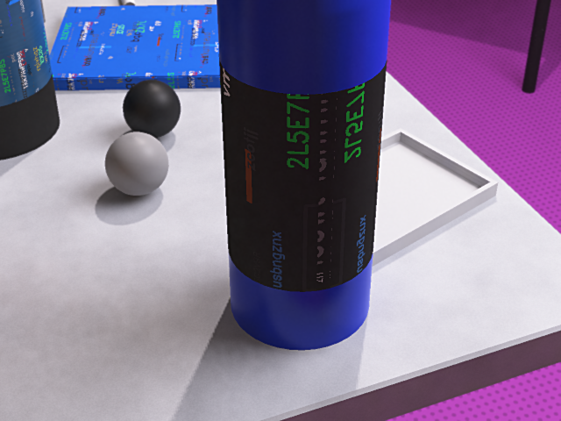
Input: What's the distance to the spot at (418,62) from the camera position (centimeters)? Round it.
Output: Looks like 209 centimetres.
Input: How far back from the lens is the ball seen at (152,108) (centimeters)? Round it.
Output: The ball seen at (152,108) sits about 62 centimetres away.
Input: Can you tell me whether the spot at (137,122) or the book seen at (137,47) is closer to the camera?
Output: The closer one is the spot at (137,122).
Input: Of the spot at (552,315) and the spot at (3,29), which sits deeper in the scene?
Output: The spot at (3,29) is deeper.
Input: Is the spot at (557,199) in excess of 110 centimetres from the lens?
Output: Yes
Input: Estimate the camera's range to the spot at (73,338). Report lengths in centimeters. Round it.
Output: 49 centimetres or so.
